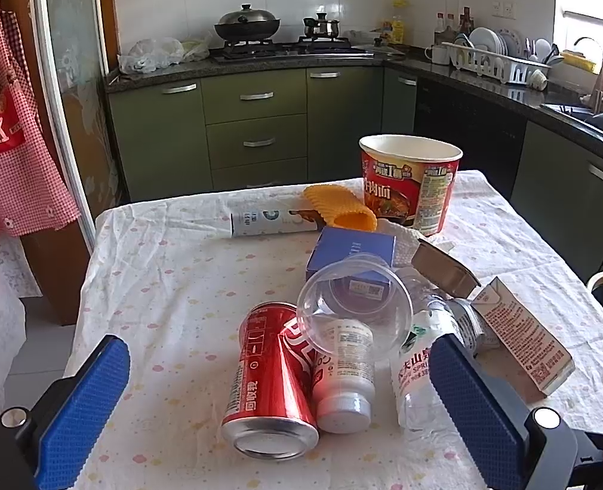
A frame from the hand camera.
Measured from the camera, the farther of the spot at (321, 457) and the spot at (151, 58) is the spot at (151, 58).
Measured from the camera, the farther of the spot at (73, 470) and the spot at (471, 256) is the spot at (471, 256).
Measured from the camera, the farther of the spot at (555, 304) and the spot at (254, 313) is the spot at (555, 304).
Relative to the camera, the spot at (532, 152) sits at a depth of 36 in.
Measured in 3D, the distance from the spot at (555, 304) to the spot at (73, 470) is 18 in.
